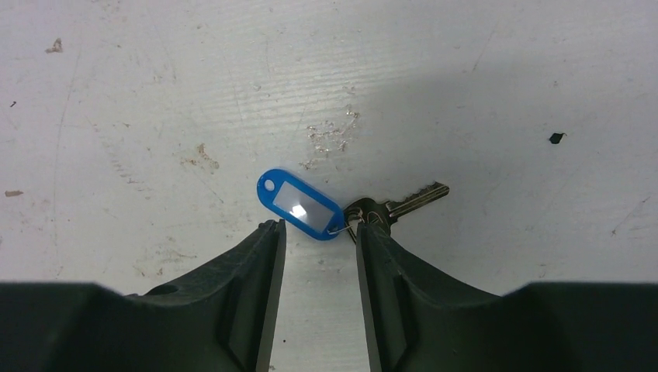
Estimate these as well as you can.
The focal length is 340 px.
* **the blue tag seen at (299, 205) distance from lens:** 17.2 centimetres
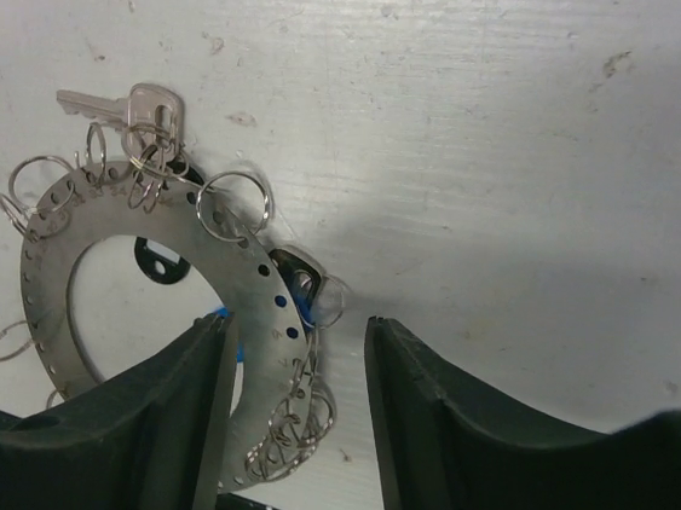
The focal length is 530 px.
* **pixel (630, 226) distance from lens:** 13.8 centimetres
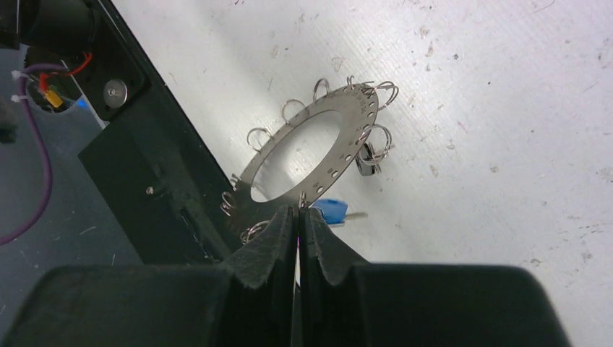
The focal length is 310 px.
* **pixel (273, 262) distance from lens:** 7.9 centimetres
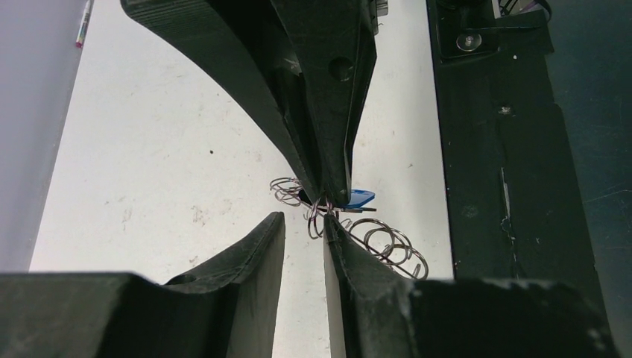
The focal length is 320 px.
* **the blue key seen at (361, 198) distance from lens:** 17.8 centimetres
